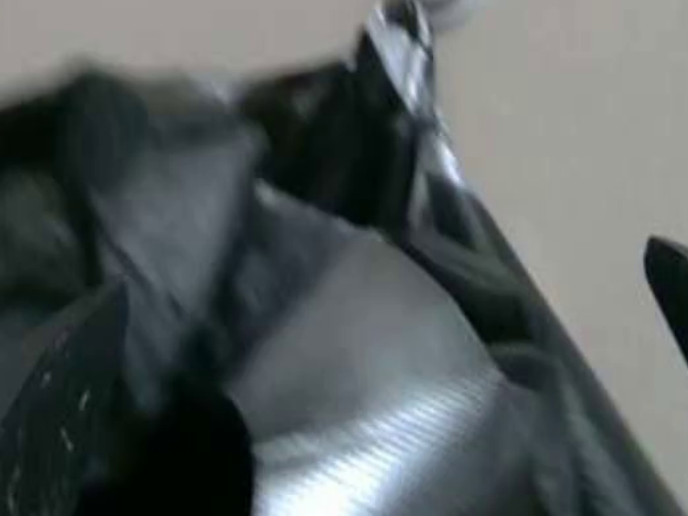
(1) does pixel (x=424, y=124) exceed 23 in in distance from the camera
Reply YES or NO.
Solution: NO
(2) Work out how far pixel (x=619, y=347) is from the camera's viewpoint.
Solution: ~9.0 in
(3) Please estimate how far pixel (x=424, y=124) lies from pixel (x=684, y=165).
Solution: ~3.6 in
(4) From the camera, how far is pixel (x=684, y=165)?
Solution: ~8.9 in
